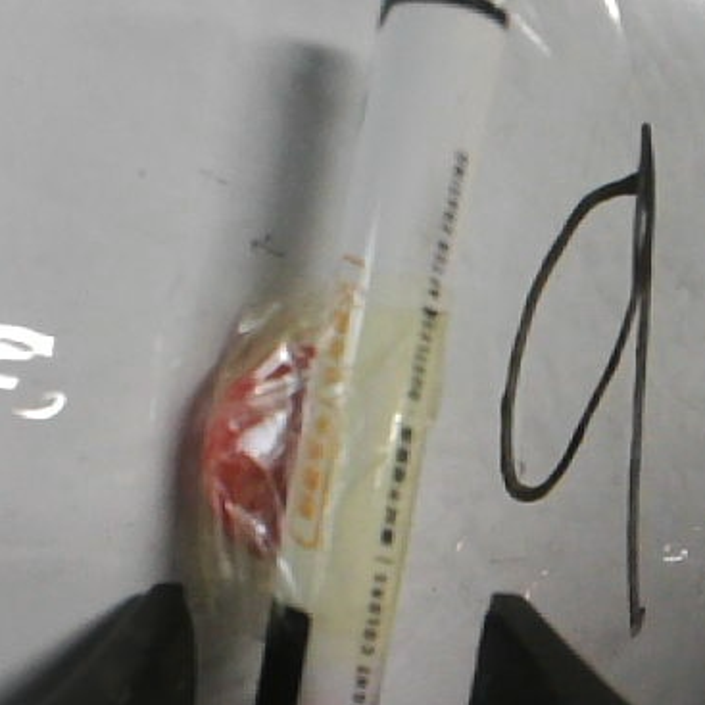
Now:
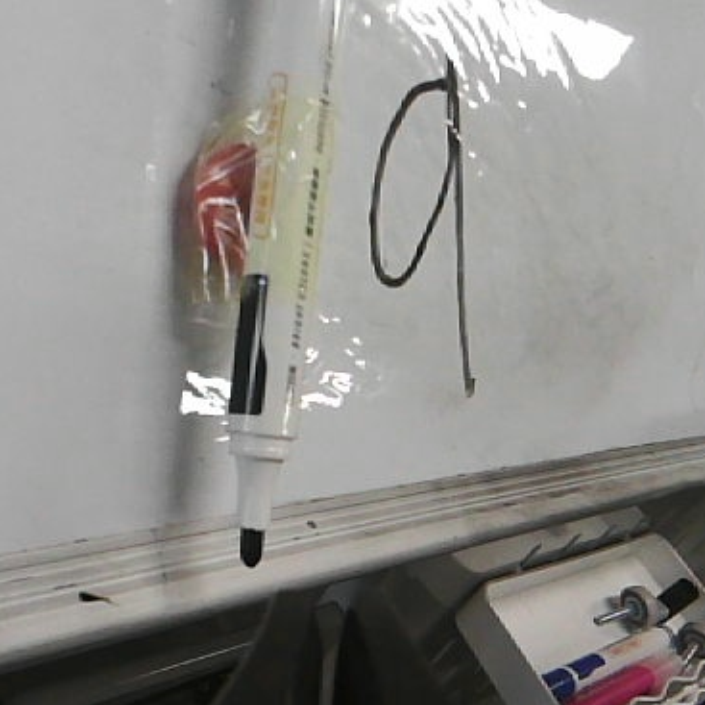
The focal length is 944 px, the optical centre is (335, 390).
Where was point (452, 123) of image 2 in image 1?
[641, 241]
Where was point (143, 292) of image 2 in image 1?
[115, 597]
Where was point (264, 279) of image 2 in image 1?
[305, 620]
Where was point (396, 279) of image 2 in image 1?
[537, 488]
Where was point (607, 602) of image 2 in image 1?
out of view
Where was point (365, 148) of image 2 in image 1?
[503, 306]
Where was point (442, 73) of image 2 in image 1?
[633, 168]
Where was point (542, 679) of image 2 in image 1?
out of view
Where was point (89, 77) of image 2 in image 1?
[29, 265]
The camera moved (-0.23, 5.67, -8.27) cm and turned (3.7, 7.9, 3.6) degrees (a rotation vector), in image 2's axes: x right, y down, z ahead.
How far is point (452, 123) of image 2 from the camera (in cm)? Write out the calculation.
Match in image 1: (641, 241)
Lens distortion: small
Without the rotation = (641, 241) rotated by (-3.7, -7.9, -3.6) degrees = (493, 293)
Shift in y = 293 − 123 = 170 px
Pixels from centre = 293 − 390 = -97 px
Depth = (focal length × move down − pixels from centre × move ahead) / shift = (944 × 5.67 − (-97) × (-8.27)) / 170 = (5352.48 − 802.19) / 170 = 4550.29 / 170 = 26.8 cm
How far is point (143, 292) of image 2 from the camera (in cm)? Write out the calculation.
Match in image 1: (115, 597)
Lens distortion: small
Without the rotation = (115, 597) rotated by (-3.7, -7.9, -3.6) degrees = (-16, 691)
Shift in y = 691 − 292 = 399 px
Pixels from centre = 691 − 390 = 301 px
Depth = (focal length × move down − pixels from centre × move ahead) / shift = (944 × 5.67 − 301 × (-8.27)) / 399 = (5352.48 − (-2489.27)) / 399 = 7841.75 / 399 = 19.7 cm
